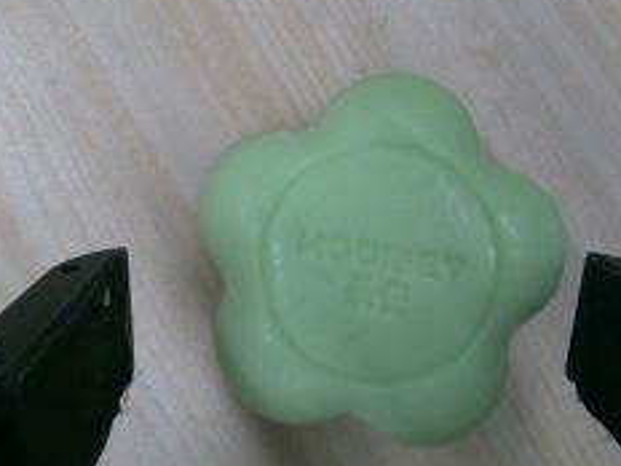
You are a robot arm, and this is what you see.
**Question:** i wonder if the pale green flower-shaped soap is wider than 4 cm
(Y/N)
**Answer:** Y

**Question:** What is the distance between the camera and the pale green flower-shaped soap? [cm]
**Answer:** 9.6

